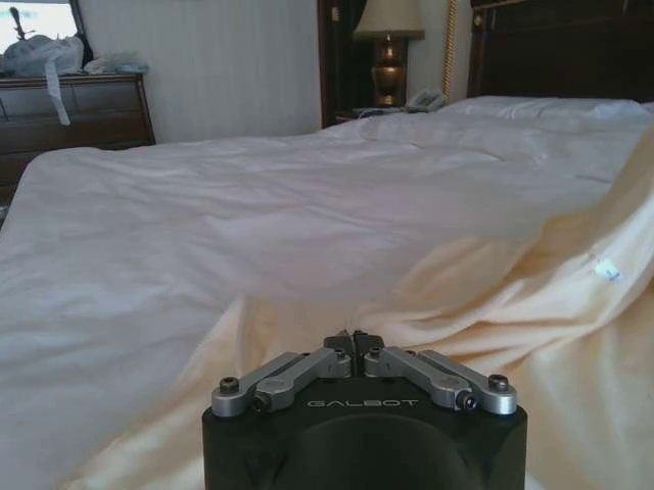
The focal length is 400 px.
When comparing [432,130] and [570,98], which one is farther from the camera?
[570,98]

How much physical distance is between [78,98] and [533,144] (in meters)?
2.588

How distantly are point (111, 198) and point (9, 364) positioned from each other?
0.531 meters

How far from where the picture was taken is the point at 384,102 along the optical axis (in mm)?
2627

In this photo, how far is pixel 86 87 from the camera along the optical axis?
7.999ft

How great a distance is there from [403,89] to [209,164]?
1949 millimetres

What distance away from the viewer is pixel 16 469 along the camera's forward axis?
0.236 m

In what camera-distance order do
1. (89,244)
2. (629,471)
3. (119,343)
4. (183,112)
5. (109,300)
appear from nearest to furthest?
(629,471) → (119,343) → (109,300) → (89,244) → (183,112)

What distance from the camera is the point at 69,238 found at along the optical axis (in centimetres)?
57.8

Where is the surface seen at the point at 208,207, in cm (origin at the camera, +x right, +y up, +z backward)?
(-20.7, 7.4, -69.4)

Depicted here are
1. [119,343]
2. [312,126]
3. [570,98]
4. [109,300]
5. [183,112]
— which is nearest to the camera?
[119,343]

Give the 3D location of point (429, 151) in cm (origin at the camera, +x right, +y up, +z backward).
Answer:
(26.8, 26.4, -107.1)

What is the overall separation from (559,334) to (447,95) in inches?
96.65

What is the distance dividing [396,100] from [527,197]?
6.909 ft

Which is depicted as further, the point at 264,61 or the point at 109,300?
the point at 264,61

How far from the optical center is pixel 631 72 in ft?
5.307

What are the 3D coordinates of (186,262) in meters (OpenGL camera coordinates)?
(-0.174, -0.015, -0.491)

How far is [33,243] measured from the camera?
569 millimetres

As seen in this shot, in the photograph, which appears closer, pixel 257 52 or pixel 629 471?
pixel 629 471

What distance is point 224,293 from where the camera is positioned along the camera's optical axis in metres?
0.435

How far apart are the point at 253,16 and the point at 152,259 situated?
3391 millimetres

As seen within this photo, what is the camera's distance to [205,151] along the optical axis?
1.286 metres

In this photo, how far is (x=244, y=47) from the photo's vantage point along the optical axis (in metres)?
3.307
